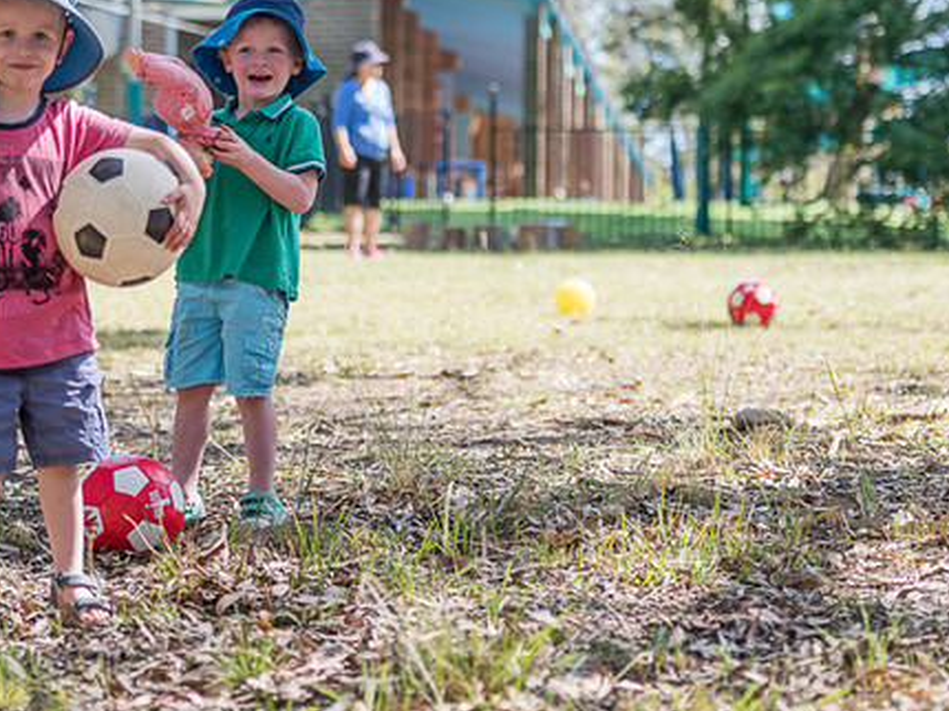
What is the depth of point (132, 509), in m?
4.09
